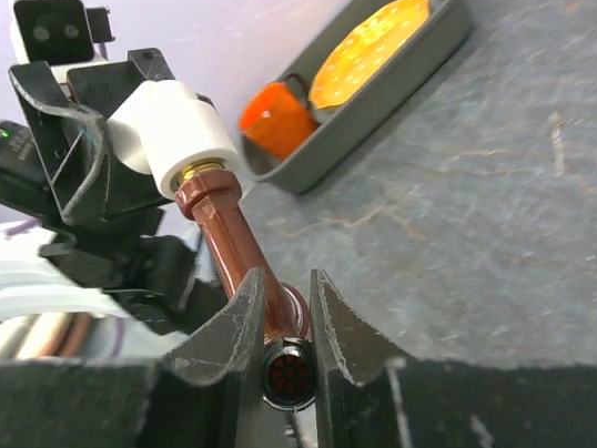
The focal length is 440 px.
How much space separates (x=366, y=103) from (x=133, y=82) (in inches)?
11.22

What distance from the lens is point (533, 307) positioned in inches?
11.20

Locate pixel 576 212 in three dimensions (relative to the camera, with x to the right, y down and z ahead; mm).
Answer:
(192, -8, 298)

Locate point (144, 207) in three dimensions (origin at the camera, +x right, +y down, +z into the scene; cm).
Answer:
(-9.3, -1.0, 26.2)

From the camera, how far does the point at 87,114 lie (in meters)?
0.193

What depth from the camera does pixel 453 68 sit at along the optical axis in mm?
488

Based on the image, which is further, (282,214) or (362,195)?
(282,214)

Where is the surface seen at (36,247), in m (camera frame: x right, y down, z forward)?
(-0.241, 0.022, 0.394)

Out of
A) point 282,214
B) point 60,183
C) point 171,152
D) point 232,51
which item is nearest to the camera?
point 171,152

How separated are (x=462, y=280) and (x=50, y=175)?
288 millimetres

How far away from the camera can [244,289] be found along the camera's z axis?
0.397 feet

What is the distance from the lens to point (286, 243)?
0.535 m

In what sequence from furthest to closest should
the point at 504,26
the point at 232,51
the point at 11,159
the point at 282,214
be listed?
the point at 232,51, the point at 282,214, the point at 504,26, the point at 11,159

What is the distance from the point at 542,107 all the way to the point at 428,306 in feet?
0.652

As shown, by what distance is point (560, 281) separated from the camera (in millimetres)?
281

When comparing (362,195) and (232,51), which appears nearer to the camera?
(362,195)

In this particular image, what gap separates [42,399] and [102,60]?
322 mm

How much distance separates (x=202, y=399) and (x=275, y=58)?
0.711 m

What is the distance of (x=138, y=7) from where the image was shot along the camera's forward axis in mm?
608

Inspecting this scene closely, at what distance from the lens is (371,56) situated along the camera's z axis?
0.585m

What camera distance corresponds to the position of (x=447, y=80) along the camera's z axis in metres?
0.482

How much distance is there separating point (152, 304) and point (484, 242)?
0.997 ft

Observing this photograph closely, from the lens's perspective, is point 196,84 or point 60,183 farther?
point 196,84
